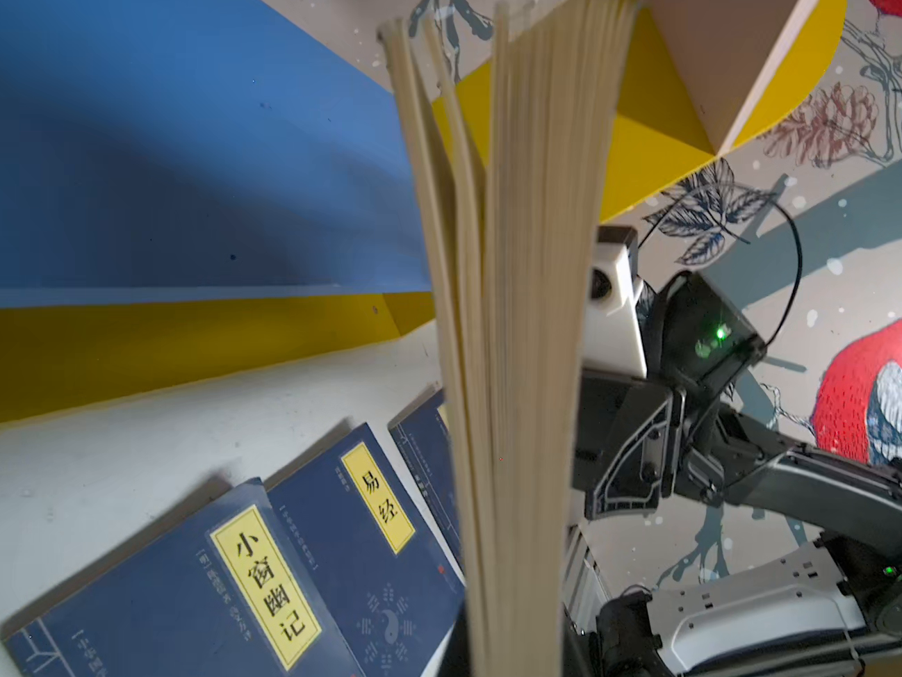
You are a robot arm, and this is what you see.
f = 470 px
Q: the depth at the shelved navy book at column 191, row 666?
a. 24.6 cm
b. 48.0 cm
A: a. 24.6 cm
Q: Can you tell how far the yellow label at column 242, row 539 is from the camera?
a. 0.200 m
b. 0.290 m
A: b. 0.290 m
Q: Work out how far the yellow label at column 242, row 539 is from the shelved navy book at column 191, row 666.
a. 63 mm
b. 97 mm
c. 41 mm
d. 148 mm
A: a. 63 mm
